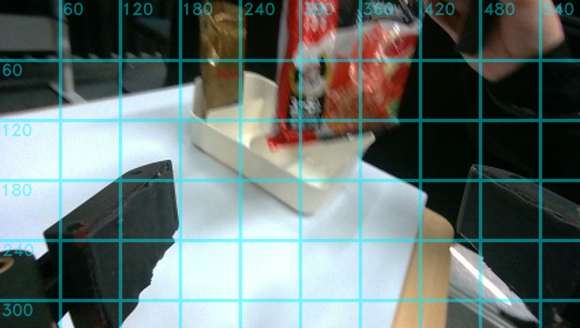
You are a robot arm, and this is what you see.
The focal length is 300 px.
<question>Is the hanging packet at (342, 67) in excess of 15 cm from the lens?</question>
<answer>Yes.</answer>
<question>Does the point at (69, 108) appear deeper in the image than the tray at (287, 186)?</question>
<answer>Yes.</answer>
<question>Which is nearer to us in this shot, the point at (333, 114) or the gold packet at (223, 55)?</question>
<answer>The point at (333, 114).</answer>
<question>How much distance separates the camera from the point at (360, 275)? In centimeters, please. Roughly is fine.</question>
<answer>32 cm.</answer>
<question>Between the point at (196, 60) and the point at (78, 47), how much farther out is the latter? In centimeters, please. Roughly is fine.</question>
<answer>62 cm.</answer>
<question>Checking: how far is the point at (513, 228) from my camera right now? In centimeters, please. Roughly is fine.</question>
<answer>7 cm.</answer>
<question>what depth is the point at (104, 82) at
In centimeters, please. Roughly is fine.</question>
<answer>191 cm.</answer>
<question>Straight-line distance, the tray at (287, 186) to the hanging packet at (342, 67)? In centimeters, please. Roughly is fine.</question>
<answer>17 cm.</answer>
